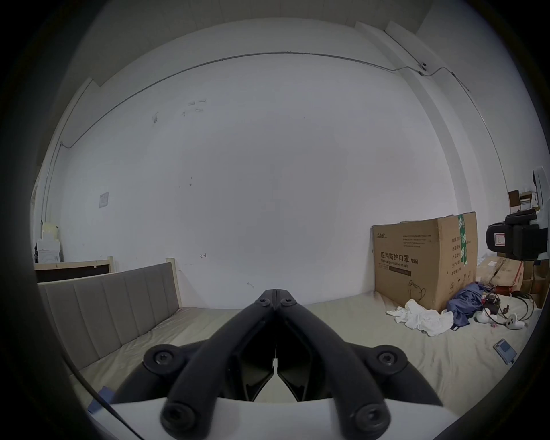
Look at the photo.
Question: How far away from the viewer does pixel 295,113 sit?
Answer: 118.9 cm

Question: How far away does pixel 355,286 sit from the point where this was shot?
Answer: 104.7 cm

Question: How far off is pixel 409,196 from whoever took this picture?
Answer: 109.9 cm

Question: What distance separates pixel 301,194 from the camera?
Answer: 111.8 cm

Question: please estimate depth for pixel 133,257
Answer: 108.9 cm

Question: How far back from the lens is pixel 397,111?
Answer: 119.2 cm

